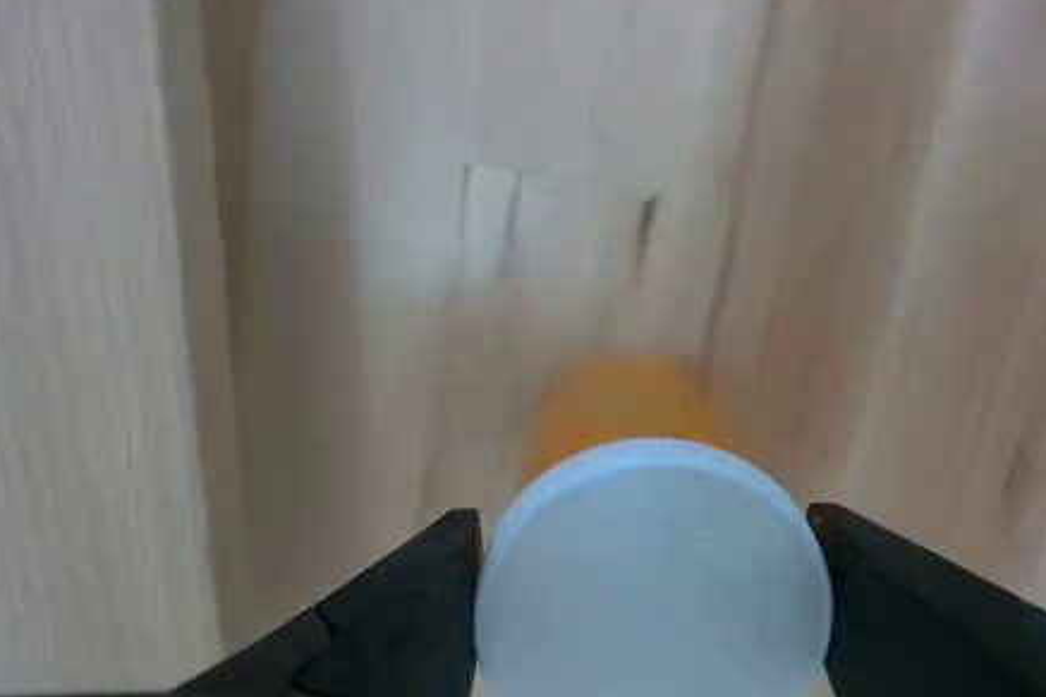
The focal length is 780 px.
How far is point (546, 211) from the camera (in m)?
0.15
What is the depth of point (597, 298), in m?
0.16
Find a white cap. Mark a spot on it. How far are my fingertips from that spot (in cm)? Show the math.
Where the fingertips would meet: pixel (639, 545), depth ~ 11.0 cm
White cap: pixel (652, 602), depth ~ 9.2 cm
Ahead = object depth - fingertip depth = 9.2 - 11.0 = -1.8 cm
Right of the fingertips ~ 0.0 cm
Down from the fingertips ~ 0.4 cm
Distance = sqrt(ahead**2 + right**2 + down**2) = sqrt((-1.8)**2 + 0.0**2 + 0.4**2) = 1.8 cm
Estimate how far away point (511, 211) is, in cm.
15.6
